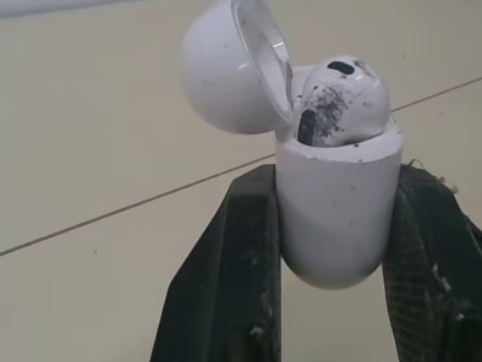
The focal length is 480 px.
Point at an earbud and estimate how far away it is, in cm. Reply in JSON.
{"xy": [344, 108], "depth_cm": 7.1}
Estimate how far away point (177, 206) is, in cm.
25.7
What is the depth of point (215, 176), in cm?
28.3
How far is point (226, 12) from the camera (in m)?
0.069
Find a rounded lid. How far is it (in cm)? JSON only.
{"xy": [235, 56], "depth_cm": 6.6}
